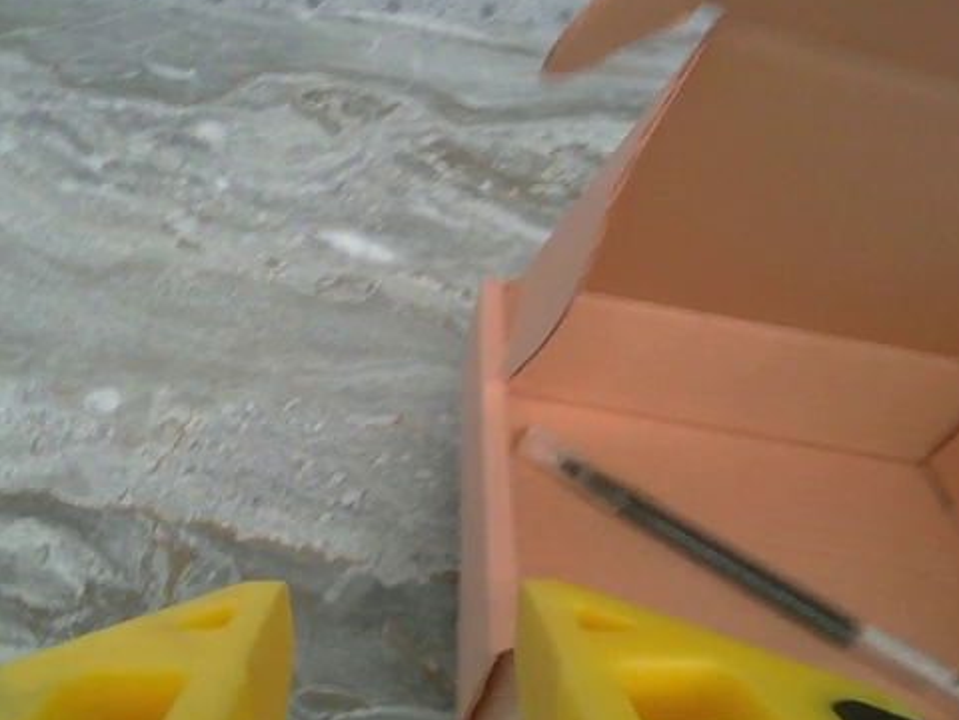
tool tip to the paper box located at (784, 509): 160 millimetres
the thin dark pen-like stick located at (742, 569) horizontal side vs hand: Right
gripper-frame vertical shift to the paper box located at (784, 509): Down 64 millimetres
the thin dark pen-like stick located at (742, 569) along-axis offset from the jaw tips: 80 millimetres
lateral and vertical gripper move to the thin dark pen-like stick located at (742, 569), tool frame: Right 84 millimetres and down 64 millimetres
